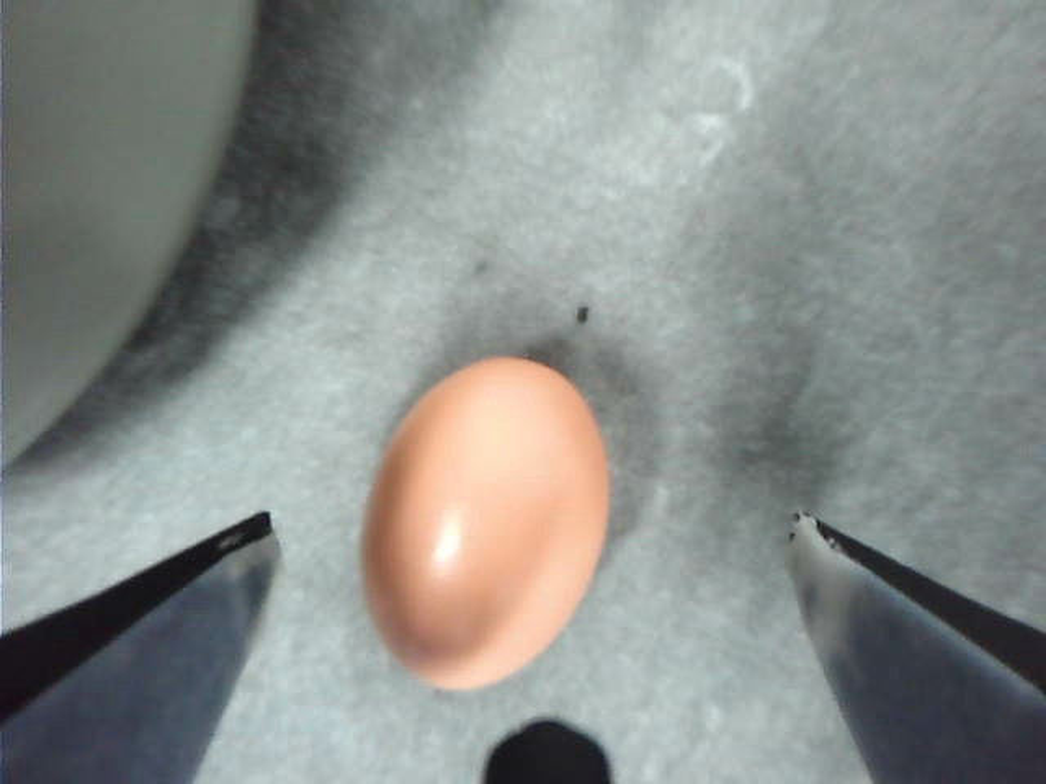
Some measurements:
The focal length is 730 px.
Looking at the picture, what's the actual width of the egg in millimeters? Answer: ~43 mm
